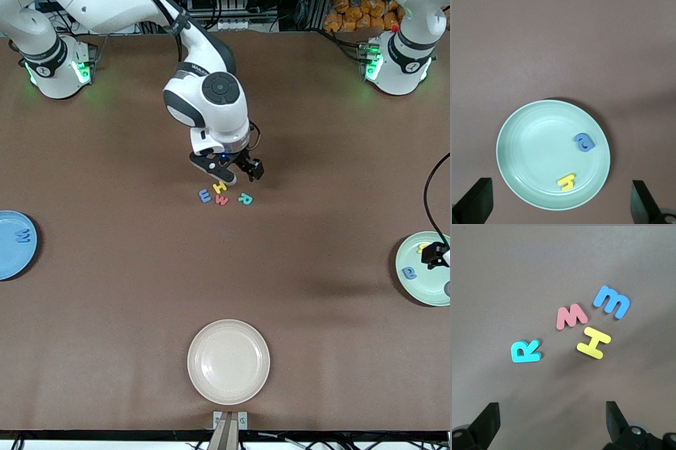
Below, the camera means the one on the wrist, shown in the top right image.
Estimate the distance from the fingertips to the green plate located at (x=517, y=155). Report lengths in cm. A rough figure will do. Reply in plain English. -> The distance from the fingertips to the green plate located at (x=517, y=155) is 29 centimetres.
